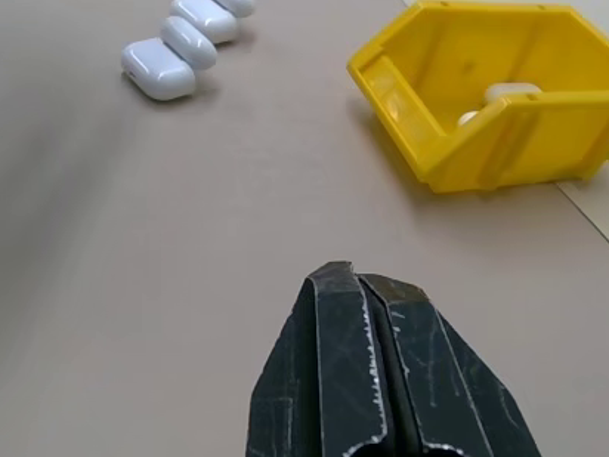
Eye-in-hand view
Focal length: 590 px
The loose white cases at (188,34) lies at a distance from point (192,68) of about 21 mm.
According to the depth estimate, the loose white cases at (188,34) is 366 mm from the camera.
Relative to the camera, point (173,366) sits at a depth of 239 mm.
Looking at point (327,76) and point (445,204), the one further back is point (327,76).
